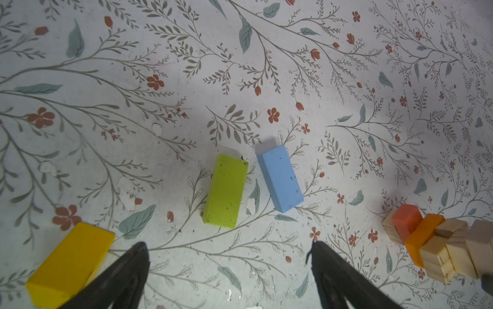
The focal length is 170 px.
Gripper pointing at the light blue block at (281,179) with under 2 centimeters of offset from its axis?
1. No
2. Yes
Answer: 1. No
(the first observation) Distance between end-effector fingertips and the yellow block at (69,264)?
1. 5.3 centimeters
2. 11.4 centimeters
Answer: 2. 11.4 centimeters
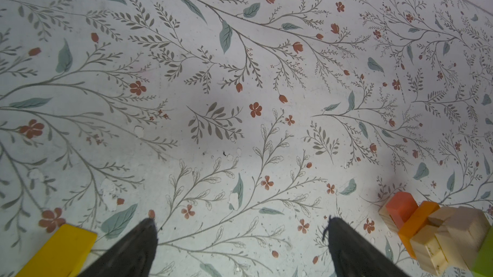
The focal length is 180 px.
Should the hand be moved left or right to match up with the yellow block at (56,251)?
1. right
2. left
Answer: 2. left
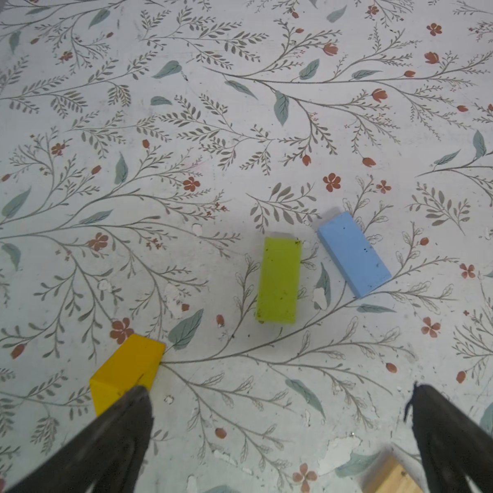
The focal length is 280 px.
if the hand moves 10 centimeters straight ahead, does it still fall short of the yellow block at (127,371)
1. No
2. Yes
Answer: 1. No
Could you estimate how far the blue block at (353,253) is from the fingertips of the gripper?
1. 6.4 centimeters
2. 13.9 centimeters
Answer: 2. 13.9 centimeters
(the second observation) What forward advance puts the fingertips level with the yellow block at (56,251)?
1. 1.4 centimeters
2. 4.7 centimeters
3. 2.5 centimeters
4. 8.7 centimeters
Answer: 3. 2.5 centimeters
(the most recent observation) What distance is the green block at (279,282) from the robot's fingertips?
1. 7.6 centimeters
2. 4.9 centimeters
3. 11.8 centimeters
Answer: 3. 11.8 centimeters
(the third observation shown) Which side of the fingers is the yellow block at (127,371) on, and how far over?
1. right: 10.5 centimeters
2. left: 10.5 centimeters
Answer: 2. left: 10.5 centimeters
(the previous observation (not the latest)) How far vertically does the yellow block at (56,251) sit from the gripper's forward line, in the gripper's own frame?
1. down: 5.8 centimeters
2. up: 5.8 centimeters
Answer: 1. down: 5.8 centimeters
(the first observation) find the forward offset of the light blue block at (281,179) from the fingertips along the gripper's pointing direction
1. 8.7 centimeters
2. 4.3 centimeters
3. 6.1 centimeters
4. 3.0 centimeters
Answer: 1. 8.7 centimeters
